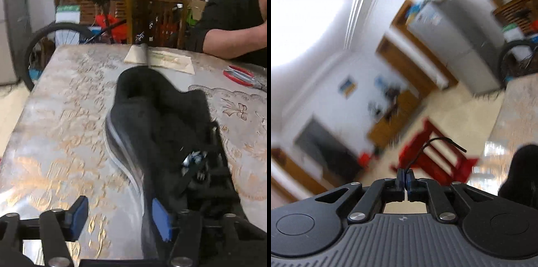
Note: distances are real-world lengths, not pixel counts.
Now find how far pixel <26, 90> is from pixel <11, 118>. No need to be exact.
35 centimetres

I want the one farther from the camera, the patterned desk located at <60, 134> or pixel <3, 206>.
the patterned desk located at <60, 134>

Need depth of pixel <226, 50> from the camera. No need to be exact.
59 centimetres

